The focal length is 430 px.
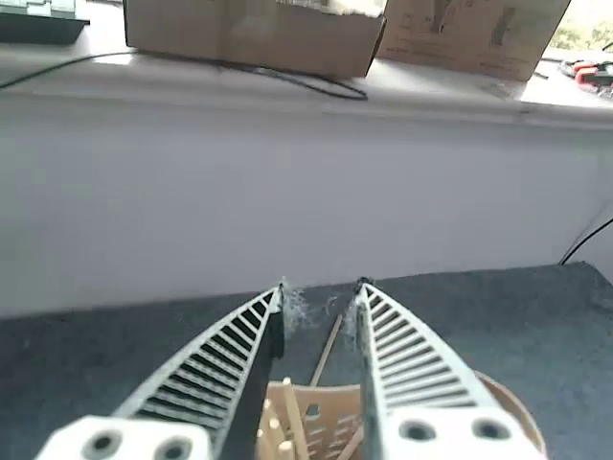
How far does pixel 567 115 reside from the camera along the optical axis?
0.45 meters

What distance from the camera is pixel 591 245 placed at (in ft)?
2.21

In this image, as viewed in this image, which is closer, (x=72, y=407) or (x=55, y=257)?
(x=72, y=407)

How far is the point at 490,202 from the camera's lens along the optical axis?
1.768ft

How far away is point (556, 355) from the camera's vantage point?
52.5 cm

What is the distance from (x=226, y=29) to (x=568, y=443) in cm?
48.6

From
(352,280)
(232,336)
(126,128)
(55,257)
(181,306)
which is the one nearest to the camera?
(232,336)

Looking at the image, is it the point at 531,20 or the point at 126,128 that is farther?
the point at 531,20

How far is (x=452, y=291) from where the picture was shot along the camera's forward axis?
585 mm

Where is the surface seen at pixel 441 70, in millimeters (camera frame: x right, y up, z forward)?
(140, 168, 453)

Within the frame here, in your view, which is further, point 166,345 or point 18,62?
point 166,345

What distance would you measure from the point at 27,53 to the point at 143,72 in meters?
0.07

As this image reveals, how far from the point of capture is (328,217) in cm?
47.8

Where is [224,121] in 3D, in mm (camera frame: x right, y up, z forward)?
(-69, 94, 368)

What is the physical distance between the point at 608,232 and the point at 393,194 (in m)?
0.41

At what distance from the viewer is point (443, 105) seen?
400 mm

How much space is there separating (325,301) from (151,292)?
20.1 cm

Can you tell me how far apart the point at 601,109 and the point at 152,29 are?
450 millimetres

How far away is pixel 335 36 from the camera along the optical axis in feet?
1.08

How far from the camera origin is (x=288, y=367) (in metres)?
0.44

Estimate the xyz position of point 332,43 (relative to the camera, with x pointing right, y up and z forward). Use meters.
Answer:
(0.020, 0.143, 0.332)

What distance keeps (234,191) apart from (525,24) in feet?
1.11

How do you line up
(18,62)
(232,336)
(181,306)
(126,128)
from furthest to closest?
(181,306)
(126,128)
(18,62)
(232,336)
